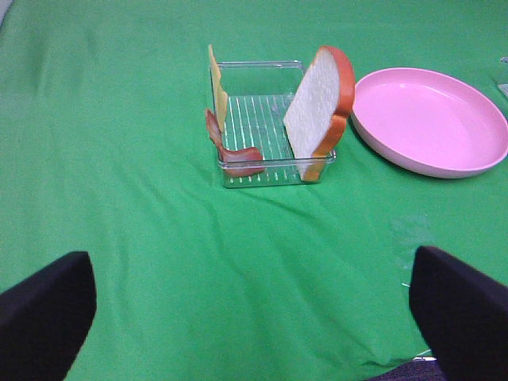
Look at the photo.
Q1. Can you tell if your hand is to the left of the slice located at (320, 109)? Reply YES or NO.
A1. YES

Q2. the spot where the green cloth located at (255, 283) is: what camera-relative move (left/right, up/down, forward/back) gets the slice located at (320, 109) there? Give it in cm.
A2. 7.2cm left; 17.9cm down; 4.5cm back

